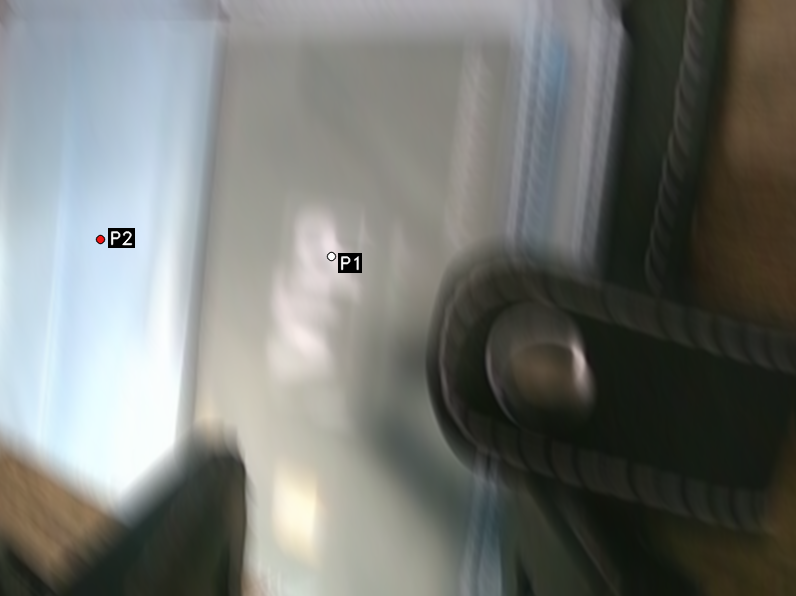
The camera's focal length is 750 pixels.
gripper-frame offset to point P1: Left: 0.3 inches, up: 0.7 inches, forward: 1.1 inches.
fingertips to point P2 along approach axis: 2.2 inches.
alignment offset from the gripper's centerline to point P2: Left: 2.1 inches, up: 0.3 inches.
